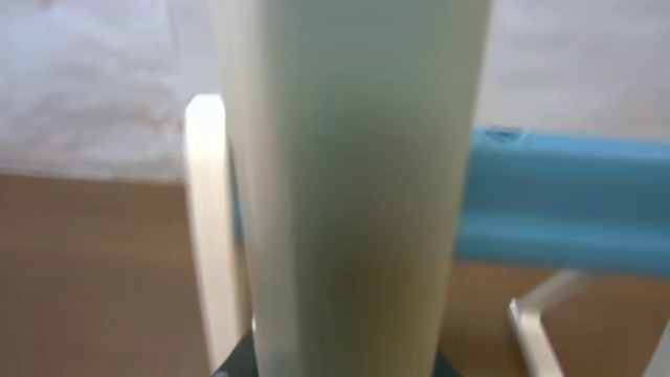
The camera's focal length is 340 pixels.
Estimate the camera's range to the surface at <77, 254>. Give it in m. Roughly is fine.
0.44 m
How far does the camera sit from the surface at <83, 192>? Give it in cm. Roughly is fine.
53 cm
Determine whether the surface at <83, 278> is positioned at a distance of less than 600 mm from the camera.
yes
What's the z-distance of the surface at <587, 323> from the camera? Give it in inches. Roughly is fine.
15 in
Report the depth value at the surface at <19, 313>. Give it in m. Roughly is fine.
0.37 m
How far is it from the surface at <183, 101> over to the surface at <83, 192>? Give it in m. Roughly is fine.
0.24 m
